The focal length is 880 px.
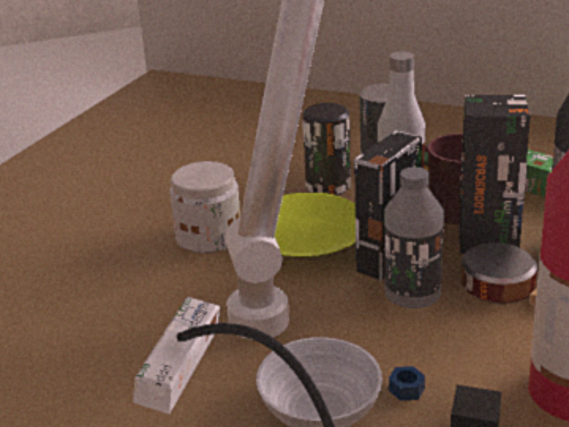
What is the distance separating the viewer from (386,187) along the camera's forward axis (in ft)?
3.365

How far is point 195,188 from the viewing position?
3.635 feet

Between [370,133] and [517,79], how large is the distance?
1.075 ft

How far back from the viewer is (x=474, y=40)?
57.62 inches

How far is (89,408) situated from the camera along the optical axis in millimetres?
906

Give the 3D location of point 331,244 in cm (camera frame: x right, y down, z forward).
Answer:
(6.0, 3.9, 115.2)

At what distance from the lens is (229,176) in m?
1.133

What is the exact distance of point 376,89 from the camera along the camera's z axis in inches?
50.98

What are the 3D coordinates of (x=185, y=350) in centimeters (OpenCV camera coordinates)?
(-6.5, 9.0, 58.5)

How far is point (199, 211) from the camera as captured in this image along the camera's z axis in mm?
1116

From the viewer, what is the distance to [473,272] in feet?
3.371

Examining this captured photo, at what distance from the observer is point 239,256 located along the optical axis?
0.934 m

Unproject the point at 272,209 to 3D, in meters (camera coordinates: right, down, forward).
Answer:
(-0.013, -0.005, 0.928)
